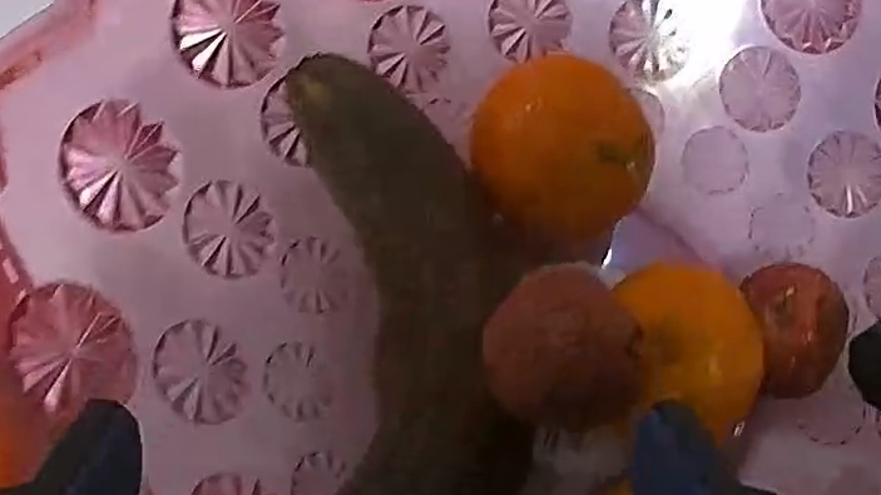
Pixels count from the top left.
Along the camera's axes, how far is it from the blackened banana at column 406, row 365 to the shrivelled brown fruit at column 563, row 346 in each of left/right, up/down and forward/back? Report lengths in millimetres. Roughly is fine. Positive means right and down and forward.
27, -7, -21
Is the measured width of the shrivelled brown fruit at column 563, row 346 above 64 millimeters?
no
